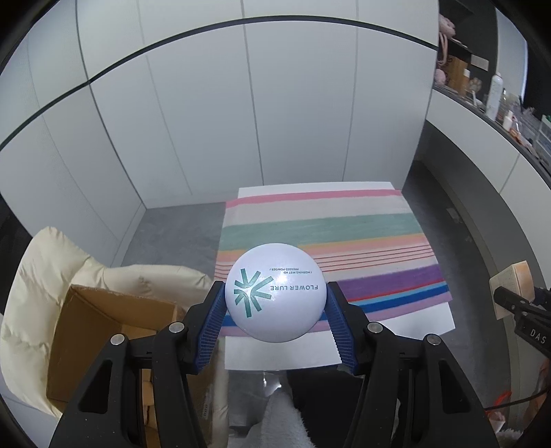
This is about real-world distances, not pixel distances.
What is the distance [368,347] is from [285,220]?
52.9 centimetres

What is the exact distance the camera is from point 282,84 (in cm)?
76.5

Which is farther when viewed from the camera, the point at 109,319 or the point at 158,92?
the point at 158,92

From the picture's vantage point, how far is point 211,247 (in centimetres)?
110.9

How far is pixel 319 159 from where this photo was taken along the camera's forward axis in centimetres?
107.5

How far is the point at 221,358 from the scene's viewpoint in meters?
0.386

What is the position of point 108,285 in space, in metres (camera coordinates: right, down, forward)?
(-0.443, 0.141, 0.425)

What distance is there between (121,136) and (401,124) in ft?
5.125

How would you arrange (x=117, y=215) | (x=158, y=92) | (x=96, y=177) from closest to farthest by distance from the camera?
(x=158, y=92) → (x=96, y=177) → (x=117, y=215)

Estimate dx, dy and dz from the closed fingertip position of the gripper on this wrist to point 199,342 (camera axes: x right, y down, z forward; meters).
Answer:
(-0.028, 0.006, -0.062)

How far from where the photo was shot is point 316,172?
1145mm

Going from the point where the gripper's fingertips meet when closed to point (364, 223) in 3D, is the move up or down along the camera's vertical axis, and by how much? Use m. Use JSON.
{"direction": "up", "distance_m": 0.061}

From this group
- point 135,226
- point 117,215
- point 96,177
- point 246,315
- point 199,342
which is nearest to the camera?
point 199,342

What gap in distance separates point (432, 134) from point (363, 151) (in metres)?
1.084

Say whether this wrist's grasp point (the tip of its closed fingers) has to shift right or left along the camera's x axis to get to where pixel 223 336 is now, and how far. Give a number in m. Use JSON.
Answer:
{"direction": "left", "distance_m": 0.105}

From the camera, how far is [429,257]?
470mm

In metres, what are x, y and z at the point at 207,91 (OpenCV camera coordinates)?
(-0.305, -0.649, 0.781)

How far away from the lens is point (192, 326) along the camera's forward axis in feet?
0.245

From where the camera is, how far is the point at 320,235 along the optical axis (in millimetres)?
547

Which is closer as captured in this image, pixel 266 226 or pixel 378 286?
pixel 378 286

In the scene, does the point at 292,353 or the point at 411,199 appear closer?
the point at 292,353

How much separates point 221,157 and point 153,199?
633 mm

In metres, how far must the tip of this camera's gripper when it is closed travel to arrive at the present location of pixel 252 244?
0.417

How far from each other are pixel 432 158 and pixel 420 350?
6.765ft

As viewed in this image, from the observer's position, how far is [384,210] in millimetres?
592

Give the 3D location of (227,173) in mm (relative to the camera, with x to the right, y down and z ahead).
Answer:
(-263, -342, 1157)

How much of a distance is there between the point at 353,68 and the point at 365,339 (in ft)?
3.372
